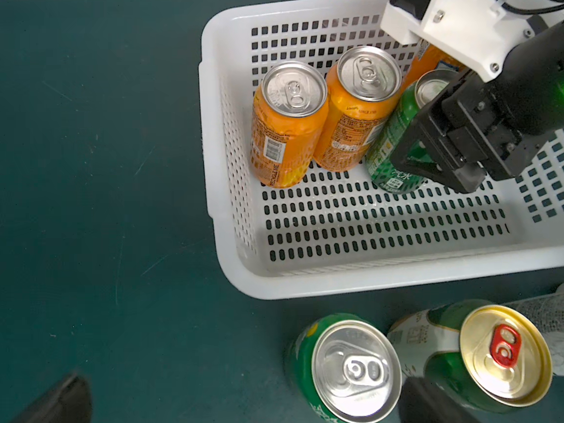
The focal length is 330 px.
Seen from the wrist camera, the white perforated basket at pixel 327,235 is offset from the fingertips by 0.086 metres to the right.
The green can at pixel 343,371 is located 0.128 metres from the end effector's fingertips.
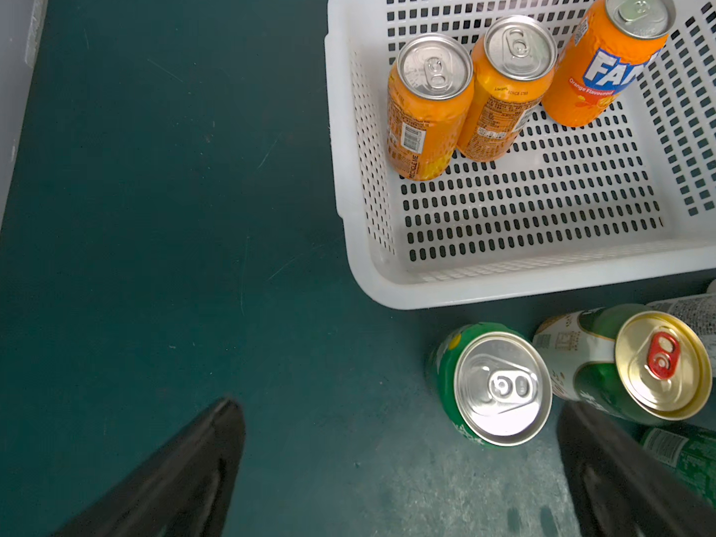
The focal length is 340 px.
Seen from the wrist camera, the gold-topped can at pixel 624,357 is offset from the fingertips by 0.127 metres to the right.
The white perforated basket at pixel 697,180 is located 0.359 metres from the end effector's fingertips.
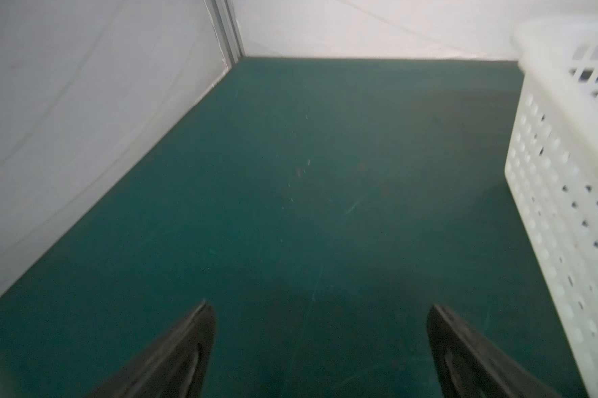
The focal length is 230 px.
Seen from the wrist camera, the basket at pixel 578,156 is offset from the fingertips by 0.111 metres to the right.
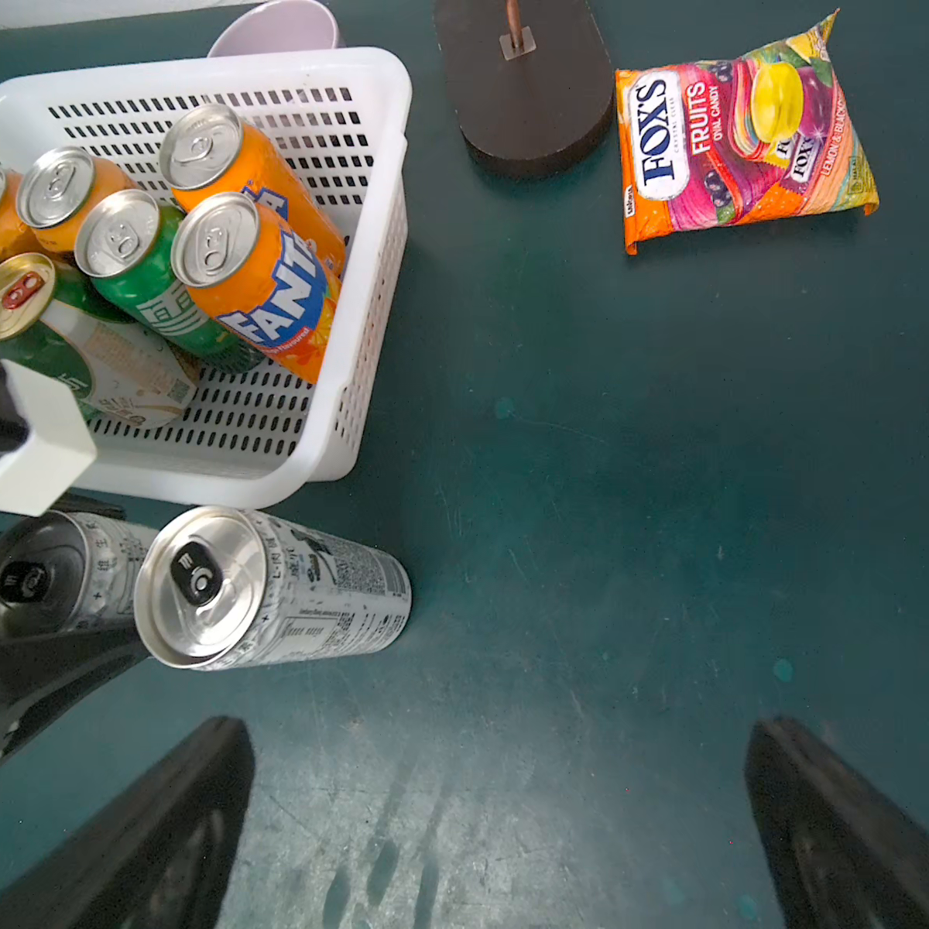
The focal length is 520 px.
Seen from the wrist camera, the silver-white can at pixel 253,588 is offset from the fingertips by 0.086 metres to the left.
